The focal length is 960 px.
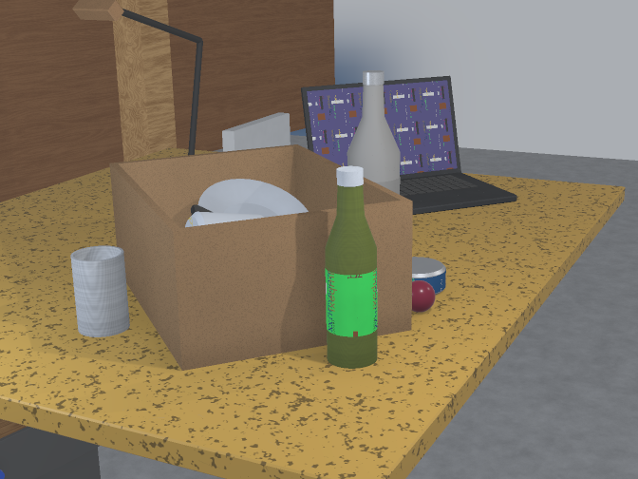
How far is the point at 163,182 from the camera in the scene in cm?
146.2

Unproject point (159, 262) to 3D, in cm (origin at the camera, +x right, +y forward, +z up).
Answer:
(-19.6, 117.6, -2.8)

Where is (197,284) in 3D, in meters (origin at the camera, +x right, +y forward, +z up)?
(-0.140, 1.105, -0.052)

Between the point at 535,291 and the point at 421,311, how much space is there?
0.19 meters

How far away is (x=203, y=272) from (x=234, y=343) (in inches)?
3.93

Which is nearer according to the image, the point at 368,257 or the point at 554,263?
the point at 368,257

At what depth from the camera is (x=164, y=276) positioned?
3.784 ft

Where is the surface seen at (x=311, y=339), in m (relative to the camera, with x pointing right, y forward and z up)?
(-0.009, 1.181, -0.123)

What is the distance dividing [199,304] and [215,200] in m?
0.33

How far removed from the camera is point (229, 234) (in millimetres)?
1103

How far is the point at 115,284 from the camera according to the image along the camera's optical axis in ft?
4.00

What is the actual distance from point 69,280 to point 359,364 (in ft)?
1.76

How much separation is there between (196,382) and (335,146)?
914 millimetres

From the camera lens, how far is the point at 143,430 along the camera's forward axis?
98.9 centimetres

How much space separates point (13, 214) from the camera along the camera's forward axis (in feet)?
5.97

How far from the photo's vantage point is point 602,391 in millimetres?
2683

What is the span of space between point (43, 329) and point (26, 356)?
0.292ft

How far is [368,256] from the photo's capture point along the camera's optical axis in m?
1.09

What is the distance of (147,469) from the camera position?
2325mm
